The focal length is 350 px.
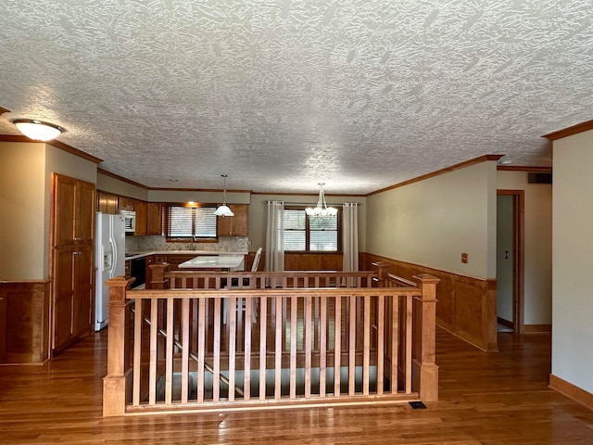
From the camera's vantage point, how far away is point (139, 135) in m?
3.35

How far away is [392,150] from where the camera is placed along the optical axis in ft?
12.7

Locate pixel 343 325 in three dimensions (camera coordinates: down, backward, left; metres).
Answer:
(1.39, -4.68, -0.63)

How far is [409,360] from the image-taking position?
2.90m

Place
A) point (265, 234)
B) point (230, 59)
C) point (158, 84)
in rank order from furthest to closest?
point (265, 234) > point (158, 84) > point (230, 59)

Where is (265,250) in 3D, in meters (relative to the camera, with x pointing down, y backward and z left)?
(0.66, -8.19, 0.73)

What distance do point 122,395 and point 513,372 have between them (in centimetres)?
357

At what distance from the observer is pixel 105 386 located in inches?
100

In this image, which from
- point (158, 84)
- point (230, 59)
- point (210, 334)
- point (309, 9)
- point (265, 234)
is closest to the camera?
point (309, 9)

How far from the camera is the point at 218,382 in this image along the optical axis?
8.91 ft

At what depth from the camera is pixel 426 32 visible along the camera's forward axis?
1.54 meters

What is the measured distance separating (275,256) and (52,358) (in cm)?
495

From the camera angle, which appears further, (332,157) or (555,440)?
(332,157)

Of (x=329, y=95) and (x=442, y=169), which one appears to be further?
(x=442, y=169)

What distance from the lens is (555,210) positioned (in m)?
3.18

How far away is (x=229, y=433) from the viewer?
2346 mm

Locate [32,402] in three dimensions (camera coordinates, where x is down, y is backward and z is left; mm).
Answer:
(1427, -2766, 2087)

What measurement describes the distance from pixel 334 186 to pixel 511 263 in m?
3.30

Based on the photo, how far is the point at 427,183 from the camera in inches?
217

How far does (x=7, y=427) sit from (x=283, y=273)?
261cm

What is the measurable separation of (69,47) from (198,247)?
650 cm

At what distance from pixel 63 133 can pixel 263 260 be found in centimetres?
541

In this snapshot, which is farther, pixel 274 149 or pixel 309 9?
pixel 274 149
